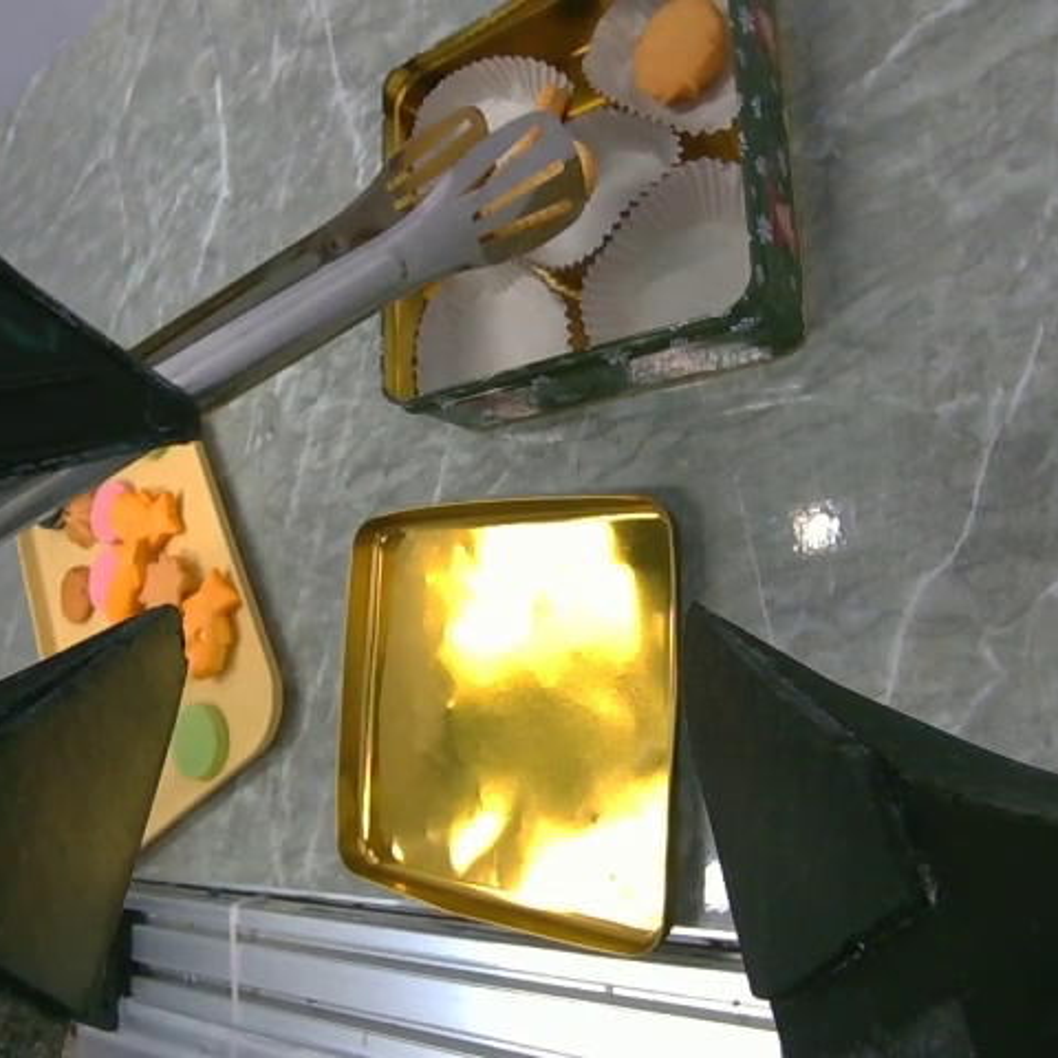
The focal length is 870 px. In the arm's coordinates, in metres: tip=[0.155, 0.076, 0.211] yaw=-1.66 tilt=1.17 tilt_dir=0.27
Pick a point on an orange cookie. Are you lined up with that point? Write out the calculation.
Orange cookie: at (684, 45)
Spot straight below the gripper: (819, 649)
Error right in the picture ~ -0.030 m
Error up in the picture ~ 0.240 m
Picture right, in the arm's axes = (cos(yaw), sin(yaw)) = (cos(-1.66), sin(-1.66)) = (-0.089, -0.996)
Picture up, in the arm's axes = (-sin(yaw), cos(yaw)) = (0.996, -0.089)
Move = error right * picture right + error up * picture up = -0.030 * (-0.089, -0.996) + 0.240 * (0.996, -0.089) = (0.242, 0.009) m
Target = tip + move = (0.155, 0.076) + (0.242, 0.009) = (0.397, 0.085) m
Length of the move = sqrt(0.242**2 + 0.009**2) = 0.242 m
Lined up (within 0.02 m)? 0.242 >= 0.02, so no
